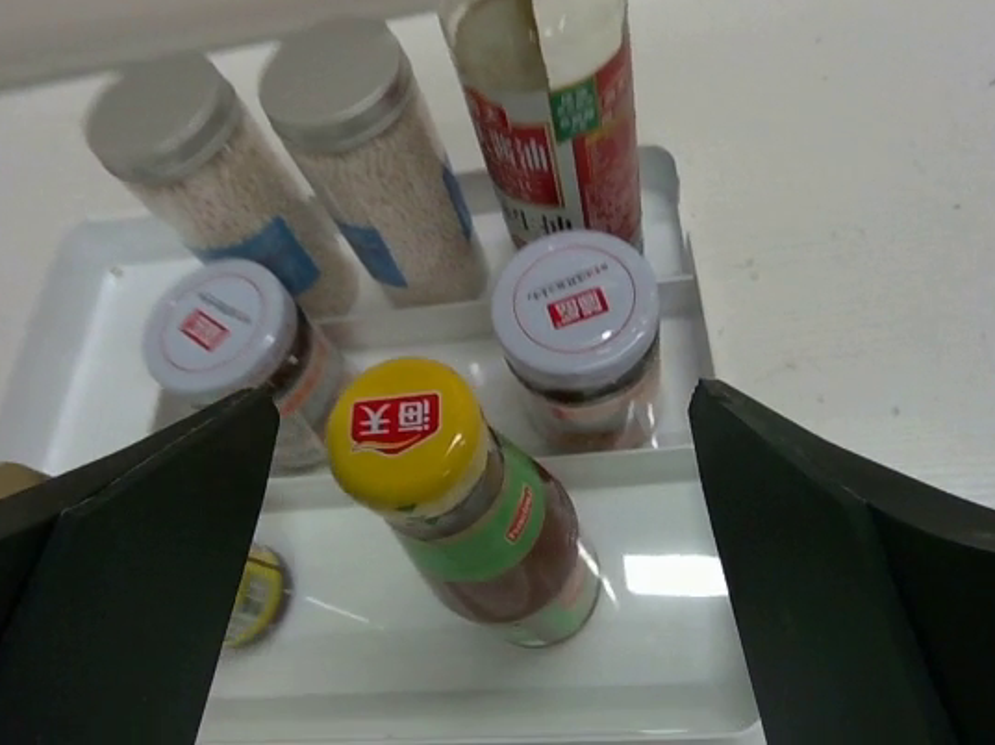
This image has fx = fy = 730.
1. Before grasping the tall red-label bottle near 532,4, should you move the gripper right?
yes
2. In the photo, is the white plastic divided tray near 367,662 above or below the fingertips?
below
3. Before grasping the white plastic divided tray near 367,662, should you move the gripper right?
no
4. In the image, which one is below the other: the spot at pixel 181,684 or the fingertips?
the spot at pixel 181,684
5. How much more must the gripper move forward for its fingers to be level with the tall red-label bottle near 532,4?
approximately 133 mm
